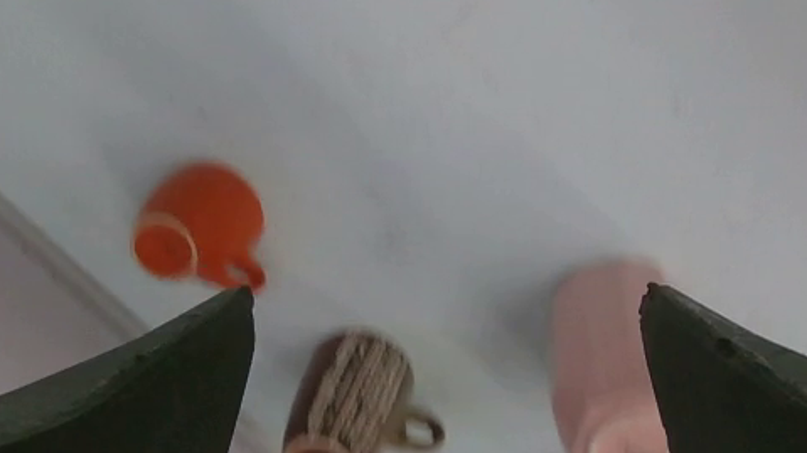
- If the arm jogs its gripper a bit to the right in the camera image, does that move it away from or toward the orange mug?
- Away from.
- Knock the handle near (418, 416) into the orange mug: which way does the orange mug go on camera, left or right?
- Left.
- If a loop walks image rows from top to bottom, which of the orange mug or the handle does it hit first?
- The orange mug.
